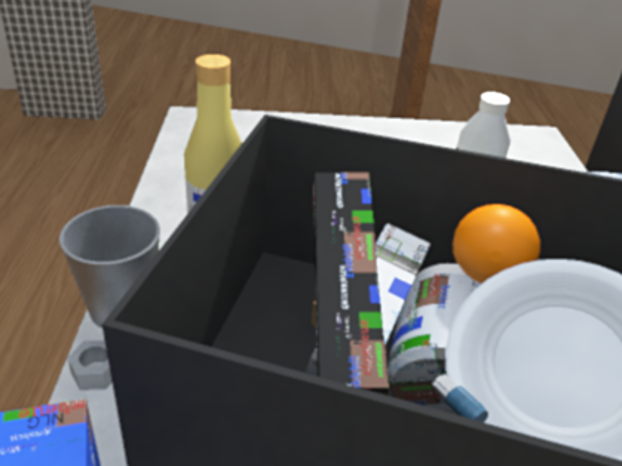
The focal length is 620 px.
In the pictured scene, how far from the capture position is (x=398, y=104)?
7.344 feet

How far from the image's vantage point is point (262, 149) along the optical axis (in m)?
0.59

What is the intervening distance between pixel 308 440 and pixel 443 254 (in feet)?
1.01

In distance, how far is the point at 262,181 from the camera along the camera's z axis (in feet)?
2.03

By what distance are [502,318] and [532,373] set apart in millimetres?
45

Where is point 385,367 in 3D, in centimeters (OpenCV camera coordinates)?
(4.7, 8.6, 39.9)

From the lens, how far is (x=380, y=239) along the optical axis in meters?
0.55

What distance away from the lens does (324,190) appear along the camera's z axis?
491 millimetres

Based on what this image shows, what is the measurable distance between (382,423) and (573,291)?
21.1 cm

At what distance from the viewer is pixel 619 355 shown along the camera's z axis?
443mm

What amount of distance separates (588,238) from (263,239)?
1.053 ft

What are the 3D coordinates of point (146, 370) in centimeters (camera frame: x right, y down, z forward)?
(-10.0, 8.3, 37.2)

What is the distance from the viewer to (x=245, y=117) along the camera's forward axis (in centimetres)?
95.6

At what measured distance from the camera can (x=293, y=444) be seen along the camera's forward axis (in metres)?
0.37

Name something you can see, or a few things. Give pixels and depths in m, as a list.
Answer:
- plug [460, 399]: 0.433 m
- plate [573, 358]: 0.451 m
- nut [86, 358]: 0.540 m
- box [348, 284]: 0.437 m
